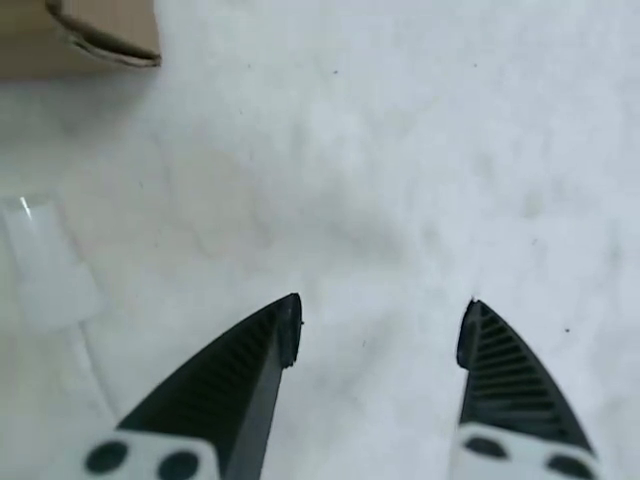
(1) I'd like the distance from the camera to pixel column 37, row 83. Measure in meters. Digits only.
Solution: 0.139
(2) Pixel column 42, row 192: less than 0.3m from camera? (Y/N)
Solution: Y.
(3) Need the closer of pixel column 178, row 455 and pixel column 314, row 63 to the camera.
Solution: pixel column 178, row 455
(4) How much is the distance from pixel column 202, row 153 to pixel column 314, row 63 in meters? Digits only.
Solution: 0.045
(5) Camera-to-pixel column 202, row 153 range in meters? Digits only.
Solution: 0.143
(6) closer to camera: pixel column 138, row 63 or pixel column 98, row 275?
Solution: pixel column 138, row 63
